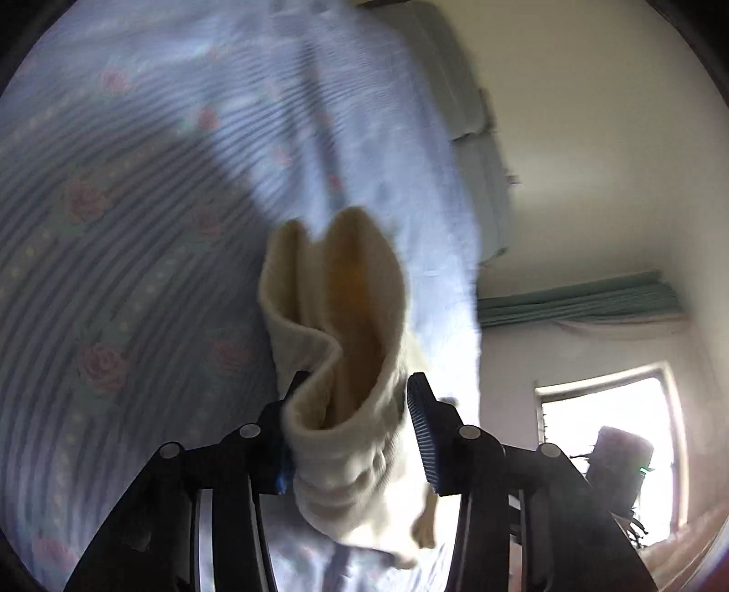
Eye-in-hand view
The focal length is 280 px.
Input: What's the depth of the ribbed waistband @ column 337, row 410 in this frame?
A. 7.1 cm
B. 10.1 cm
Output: B. 10.1 cm
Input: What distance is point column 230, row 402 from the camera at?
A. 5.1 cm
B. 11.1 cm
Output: B. 11.1 cm
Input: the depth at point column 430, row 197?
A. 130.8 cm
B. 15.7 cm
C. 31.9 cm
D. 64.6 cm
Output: D. 64.6 cm
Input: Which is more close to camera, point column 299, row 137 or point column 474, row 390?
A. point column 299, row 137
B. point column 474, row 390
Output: A. point column 299, row 137
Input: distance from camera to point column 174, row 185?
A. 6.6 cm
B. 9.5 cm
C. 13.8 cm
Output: B. 9.5 cm
